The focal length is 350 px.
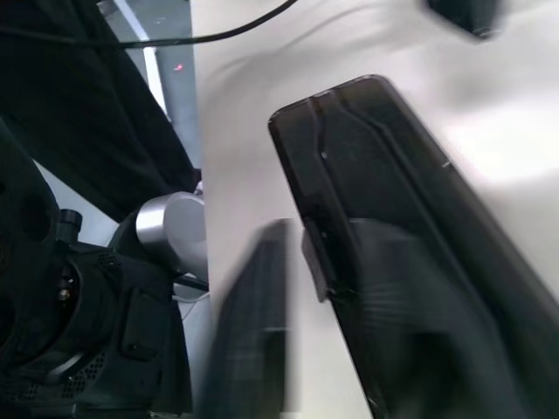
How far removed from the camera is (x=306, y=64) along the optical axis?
10.58 inches

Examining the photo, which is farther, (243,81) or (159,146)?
(159,146)

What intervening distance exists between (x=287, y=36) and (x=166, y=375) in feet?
1.066

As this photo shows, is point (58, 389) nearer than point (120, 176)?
Yes

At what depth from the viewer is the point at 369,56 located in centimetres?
25.0

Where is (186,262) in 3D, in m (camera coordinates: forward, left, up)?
(0.388, 0.100, -0.060)

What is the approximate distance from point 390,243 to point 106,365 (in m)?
0.268

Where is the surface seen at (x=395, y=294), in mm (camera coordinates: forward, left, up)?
(66, -23, -16)

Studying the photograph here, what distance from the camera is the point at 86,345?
261 millimetres

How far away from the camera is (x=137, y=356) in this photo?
0.951ft

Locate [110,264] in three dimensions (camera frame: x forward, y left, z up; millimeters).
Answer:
(307, 148, -49)

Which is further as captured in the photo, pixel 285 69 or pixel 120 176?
pixel 120 176

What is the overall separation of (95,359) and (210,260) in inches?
5.69

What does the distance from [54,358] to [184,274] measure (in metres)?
0.162

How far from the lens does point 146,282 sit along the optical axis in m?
0.334

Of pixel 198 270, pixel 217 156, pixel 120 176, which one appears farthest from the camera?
pixel 120 176

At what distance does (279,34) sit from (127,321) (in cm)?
27.8

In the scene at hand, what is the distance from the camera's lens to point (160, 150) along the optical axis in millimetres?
920

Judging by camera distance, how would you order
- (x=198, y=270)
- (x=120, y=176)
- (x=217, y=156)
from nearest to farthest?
(x=217, y=156), (x=198, y=270), (x=120, y=176)

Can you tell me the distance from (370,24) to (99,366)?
13.37 inches

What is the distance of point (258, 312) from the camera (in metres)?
0.063

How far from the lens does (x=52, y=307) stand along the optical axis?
0.245m

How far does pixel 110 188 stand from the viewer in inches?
33.83
